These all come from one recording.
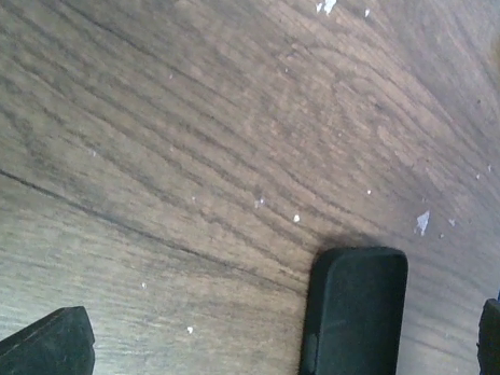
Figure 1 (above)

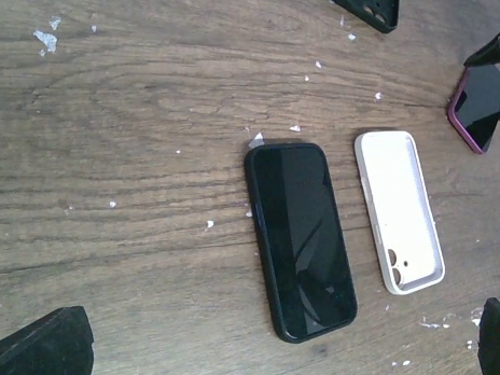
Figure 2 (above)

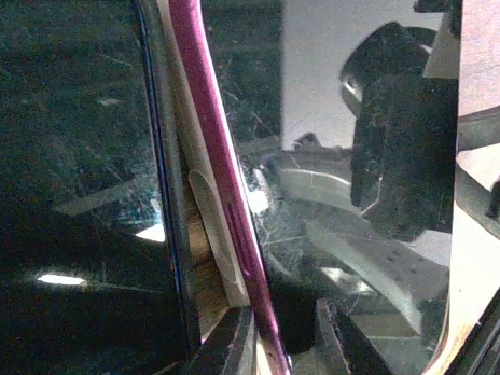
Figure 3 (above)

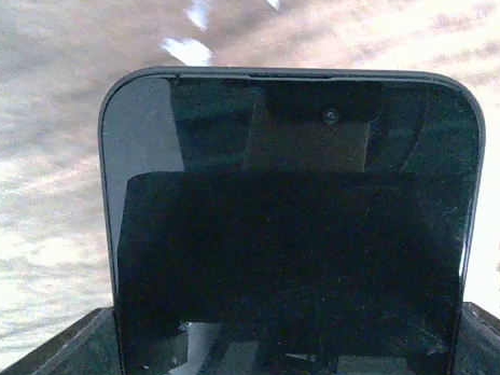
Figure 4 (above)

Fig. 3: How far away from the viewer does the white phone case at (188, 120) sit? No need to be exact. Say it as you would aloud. Seventy-five millimetres.
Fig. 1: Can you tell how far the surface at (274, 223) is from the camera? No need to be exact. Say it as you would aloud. Two hundred four millimetres.
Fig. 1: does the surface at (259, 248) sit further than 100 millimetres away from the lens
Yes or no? Yes.
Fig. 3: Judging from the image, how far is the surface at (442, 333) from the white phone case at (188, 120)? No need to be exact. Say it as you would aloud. One hundred nine millimetres.
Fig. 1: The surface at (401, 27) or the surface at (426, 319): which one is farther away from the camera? The surface at (426, 319).
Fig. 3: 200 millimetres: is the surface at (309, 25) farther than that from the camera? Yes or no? No.
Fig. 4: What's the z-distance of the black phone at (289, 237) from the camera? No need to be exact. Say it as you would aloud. Eighty-one millimetres.
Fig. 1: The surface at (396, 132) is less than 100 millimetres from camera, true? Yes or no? No.
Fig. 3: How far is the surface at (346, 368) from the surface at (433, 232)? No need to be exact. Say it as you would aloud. Seventy millimetres.
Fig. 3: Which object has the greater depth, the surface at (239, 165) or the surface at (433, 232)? The surface at (433, 232).
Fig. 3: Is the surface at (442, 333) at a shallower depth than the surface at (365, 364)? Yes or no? No.
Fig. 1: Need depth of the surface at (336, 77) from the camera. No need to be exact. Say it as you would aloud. Two hundred twenty-three millimetres.
